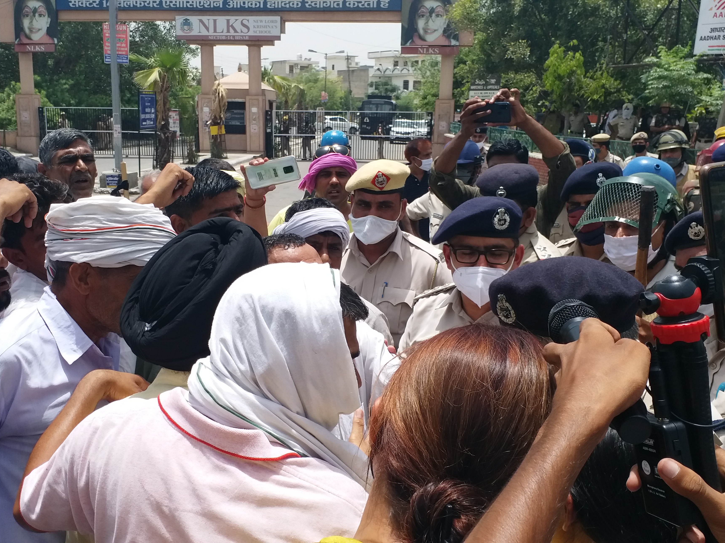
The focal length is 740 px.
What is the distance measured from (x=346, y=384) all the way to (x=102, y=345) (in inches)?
47.4

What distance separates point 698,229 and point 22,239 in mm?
2718

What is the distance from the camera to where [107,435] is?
62.4 inches

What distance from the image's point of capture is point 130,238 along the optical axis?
232cm

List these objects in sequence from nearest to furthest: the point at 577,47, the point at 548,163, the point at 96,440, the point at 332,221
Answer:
1. the point at 96,440
2. the point at 332,221
3. the point at 548,163
4. the point at 577,47

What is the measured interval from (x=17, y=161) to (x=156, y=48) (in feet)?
144

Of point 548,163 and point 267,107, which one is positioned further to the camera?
point 267,107

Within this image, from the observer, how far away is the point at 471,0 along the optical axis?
3061 centimetres

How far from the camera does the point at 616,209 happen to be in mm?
3553

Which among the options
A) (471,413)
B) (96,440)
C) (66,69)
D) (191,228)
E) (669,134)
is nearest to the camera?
(471,413)

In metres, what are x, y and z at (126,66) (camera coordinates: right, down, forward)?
(-14.67, -12.79, 45.56)

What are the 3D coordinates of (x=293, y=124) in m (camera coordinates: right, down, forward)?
(-3.48, -7.40, 37.37)

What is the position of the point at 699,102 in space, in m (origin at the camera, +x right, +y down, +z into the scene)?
(8.32, -4.17, 18.85)

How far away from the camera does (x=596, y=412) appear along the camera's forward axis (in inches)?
47.6

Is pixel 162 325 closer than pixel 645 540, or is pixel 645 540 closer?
pixel 645 540

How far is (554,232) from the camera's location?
5.55 m

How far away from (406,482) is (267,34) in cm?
3031

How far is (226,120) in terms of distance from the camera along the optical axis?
109 feet

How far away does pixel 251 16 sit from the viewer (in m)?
29.7

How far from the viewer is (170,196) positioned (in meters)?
3.50

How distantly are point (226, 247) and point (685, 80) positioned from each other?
19103 mm

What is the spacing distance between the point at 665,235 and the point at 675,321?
2.40m

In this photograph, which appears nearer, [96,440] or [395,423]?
[395,423]
